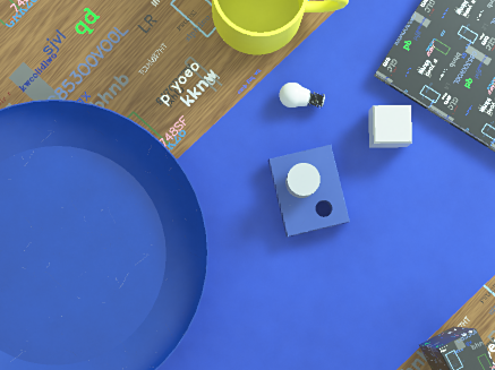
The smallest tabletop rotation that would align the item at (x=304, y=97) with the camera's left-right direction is 11 degrees.
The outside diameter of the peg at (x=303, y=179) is 2.8 cm.
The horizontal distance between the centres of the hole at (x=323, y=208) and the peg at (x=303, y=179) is 3.0 cm.
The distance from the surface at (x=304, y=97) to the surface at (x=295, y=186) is 8.4 cm.
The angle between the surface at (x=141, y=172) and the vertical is 61 degrees.
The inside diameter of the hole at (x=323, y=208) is 1.5 cm.
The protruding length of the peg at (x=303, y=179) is 2.6 cm.
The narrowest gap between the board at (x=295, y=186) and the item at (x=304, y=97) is 3.3 cm.
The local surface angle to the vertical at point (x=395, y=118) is 90 degrees.
